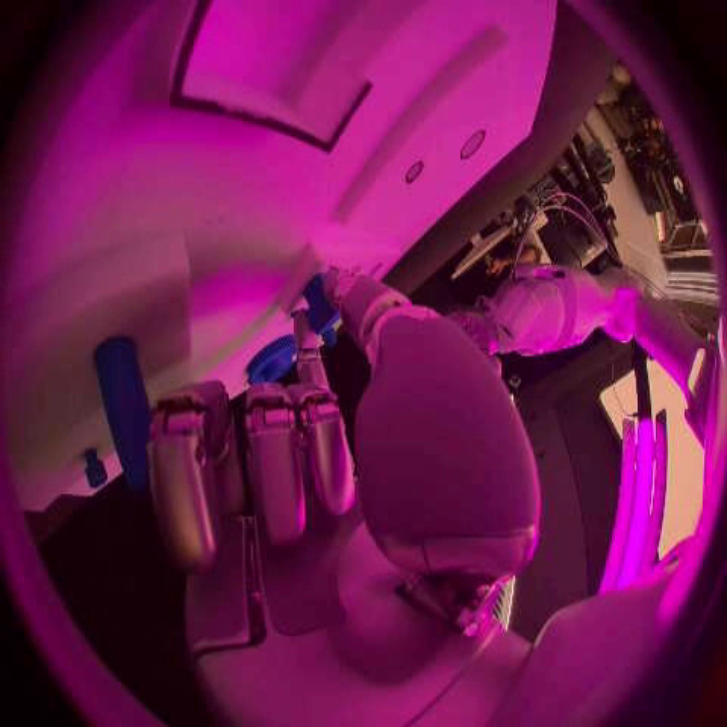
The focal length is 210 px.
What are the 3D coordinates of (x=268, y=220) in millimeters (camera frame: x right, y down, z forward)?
(-37, -48, 72)

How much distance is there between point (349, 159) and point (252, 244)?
51mm

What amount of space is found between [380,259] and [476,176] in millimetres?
117

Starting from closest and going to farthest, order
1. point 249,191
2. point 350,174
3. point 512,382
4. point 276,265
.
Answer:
point 249,191
point 350,174
point 276,265
point 512,382

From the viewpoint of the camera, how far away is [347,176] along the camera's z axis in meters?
0.079

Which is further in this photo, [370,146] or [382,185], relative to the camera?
[382,185]

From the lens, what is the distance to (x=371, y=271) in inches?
7.71

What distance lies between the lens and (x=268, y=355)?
0.182 m

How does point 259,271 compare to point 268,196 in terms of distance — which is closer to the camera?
point 268,196

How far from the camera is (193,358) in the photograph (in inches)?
3.91

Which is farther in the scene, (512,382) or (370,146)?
(512,382)

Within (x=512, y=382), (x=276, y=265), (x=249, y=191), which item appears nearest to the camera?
(x=249, y=191)

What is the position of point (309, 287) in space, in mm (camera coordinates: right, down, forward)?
(-32, -40, 126)

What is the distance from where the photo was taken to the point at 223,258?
2.72 inches

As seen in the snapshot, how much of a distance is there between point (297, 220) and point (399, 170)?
0.056m

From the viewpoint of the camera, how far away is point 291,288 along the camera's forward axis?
127 millimetres

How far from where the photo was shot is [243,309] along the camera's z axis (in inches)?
4.28

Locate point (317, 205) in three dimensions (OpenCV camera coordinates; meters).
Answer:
(-0.020, -0.060, 0.084)

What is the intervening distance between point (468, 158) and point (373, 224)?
8.6 centimetres

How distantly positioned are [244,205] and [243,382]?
19.7cm

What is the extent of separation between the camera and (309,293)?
4.96 inches

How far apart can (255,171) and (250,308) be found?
7.5 cm

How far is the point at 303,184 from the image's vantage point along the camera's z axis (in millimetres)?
68
